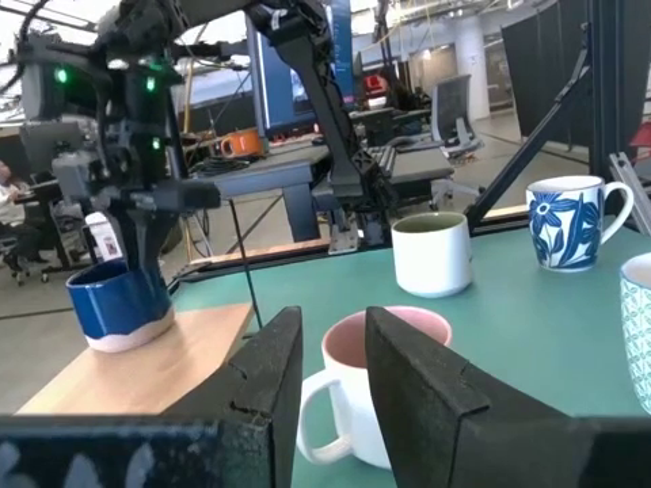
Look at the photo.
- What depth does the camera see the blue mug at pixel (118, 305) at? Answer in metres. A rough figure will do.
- 0.5m
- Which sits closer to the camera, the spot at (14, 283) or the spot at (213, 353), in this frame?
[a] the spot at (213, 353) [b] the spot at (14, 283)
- [a]
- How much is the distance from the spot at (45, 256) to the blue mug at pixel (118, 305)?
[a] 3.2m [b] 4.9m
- [b]
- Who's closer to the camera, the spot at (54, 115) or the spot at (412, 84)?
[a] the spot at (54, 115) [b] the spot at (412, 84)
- [a]
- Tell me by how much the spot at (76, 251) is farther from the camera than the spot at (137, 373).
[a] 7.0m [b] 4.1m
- [b]
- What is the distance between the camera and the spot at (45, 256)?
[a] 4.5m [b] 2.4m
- [a]
